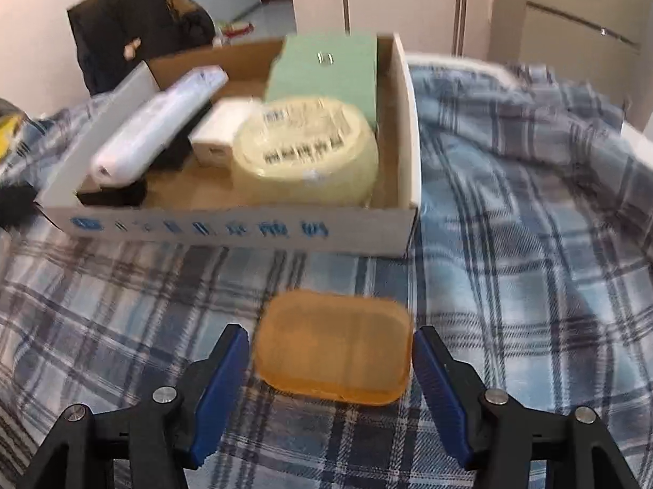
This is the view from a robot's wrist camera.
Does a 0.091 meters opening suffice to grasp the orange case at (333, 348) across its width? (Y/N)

Y

